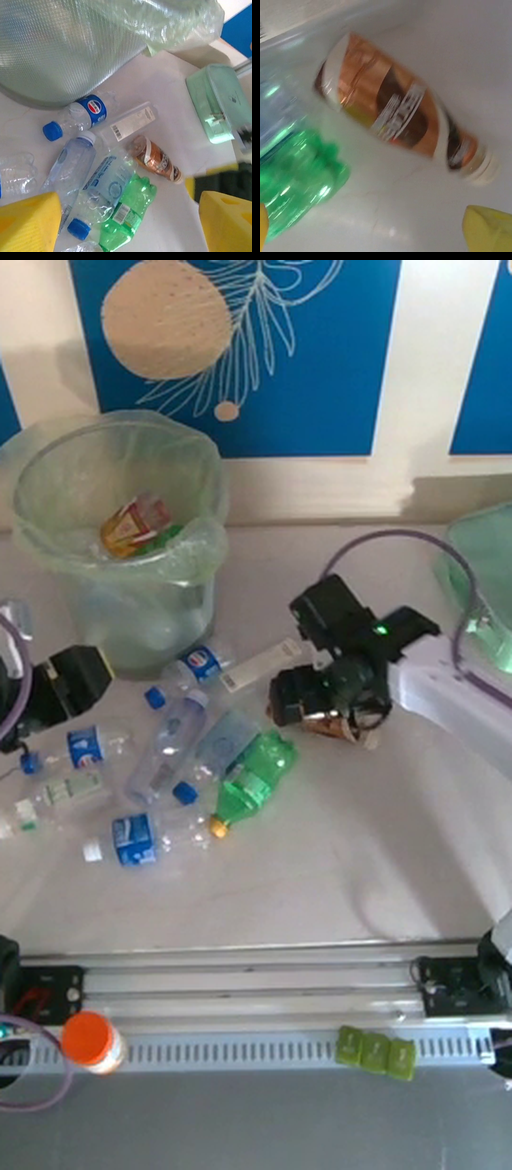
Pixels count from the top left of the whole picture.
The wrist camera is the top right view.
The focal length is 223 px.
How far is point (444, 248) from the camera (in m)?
0.220
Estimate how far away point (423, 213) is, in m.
0.220
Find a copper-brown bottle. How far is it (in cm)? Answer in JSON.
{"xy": [397, 116], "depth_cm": 15.8}
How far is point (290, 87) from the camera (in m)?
0.180
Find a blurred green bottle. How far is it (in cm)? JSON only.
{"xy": [298, 181], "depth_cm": 17.5}
